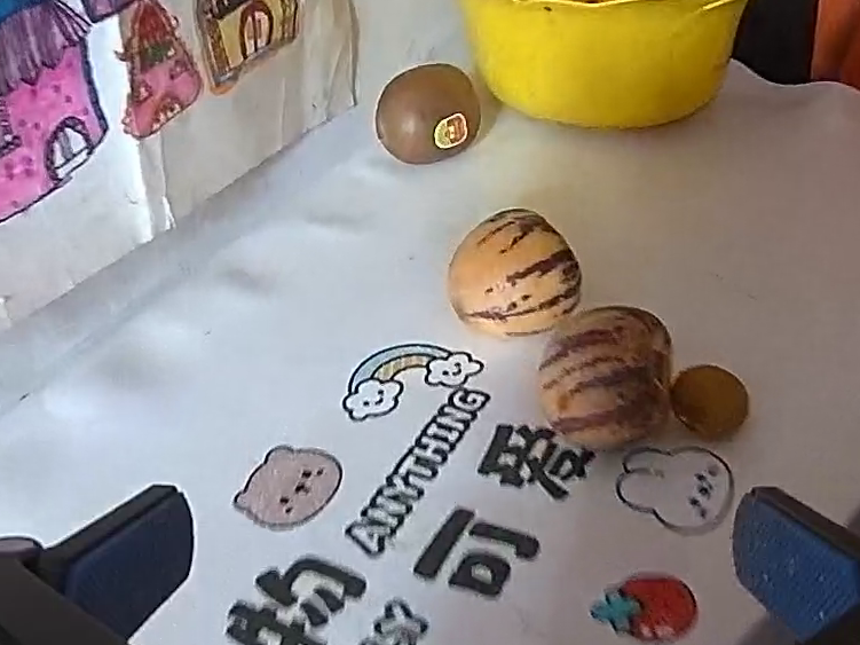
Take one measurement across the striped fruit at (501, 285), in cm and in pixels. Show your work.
True span ≈ 5.1 cm
Edge pixels: (461, 318), (563, 238)
Span in pixels = √((563 − 461)² + (318 − 238)²) = 130 px
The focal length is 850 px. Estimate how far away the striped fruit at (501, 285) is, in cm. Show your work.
Distance from the camera = focal length × true span / span in pixels = 850 × 5.1 / 130 = 33.3 cm
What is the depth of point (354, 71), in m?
0.505
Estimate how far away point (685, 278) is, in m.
0.387
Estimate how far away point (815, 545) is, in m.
0.102
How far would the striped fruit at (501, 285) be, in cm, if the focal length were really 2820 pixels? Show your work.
Distance from the camera = focal length × true span / span in pixels = 2820 × 5.1 / 130 = 110.6 cm
